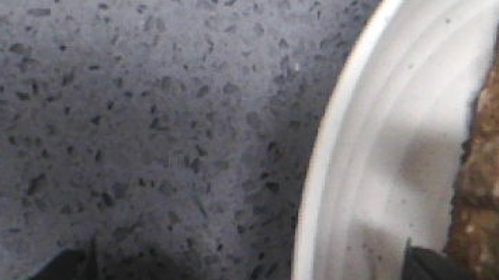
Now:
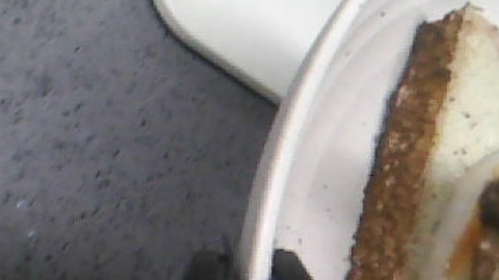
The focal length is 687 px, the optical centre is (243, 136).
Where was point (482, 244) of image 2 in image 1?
moved
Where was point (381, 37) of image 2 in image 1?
moved
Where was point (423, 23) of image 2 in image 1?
moved
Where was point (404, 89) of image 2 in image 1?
moved
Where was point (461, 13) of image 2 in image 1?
moved
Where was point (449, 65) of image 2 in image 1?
moved
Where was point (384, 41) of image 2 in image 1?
moved
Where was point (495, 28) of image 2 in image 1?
moved
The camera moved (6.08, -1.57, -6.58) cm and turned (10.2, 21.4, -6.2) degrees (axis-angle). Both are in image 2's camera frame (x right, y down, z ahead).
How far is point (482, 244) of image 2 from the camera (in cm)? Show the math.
Same point in image 1: it moved, so can't triangulate
Estimated depth ≈ 14.1 cm
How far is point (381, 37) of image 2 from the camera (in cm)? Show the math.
Same point in image 1: it moved, so can't triangulate
Estimated depth ≈ 16.1 cm
